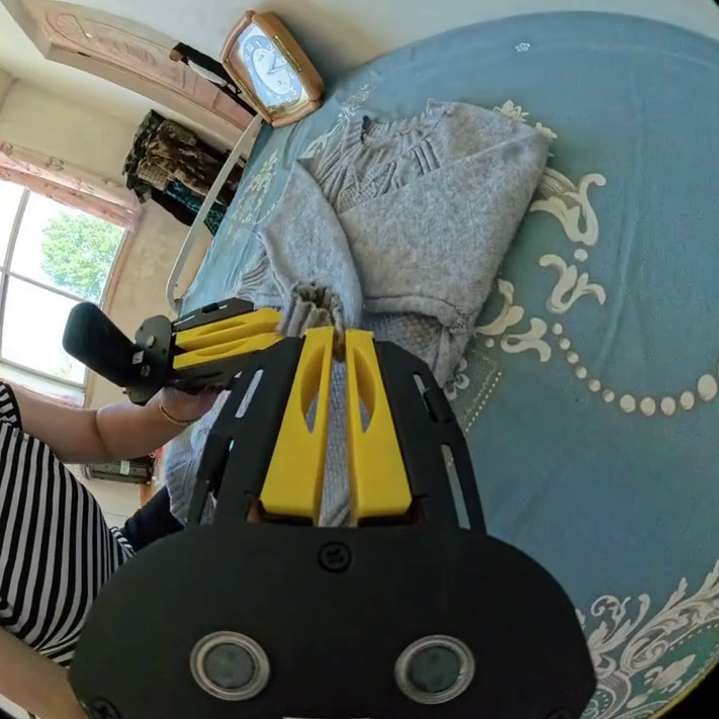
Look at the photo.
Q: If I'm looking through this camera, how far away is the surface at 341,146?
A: About 15.3 inches.
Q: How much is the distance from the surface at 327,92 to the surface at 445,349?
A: About 30.8 inches.
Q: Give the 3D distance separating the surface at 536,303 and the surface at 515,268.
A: About 1.3 inches.
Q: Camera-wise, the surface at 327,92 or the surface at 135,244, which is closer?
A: The surface at 327,92.
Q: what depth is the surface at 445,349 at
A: About 8.2 inches.
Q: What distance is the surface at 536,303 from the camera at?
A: About 7.1 inches.
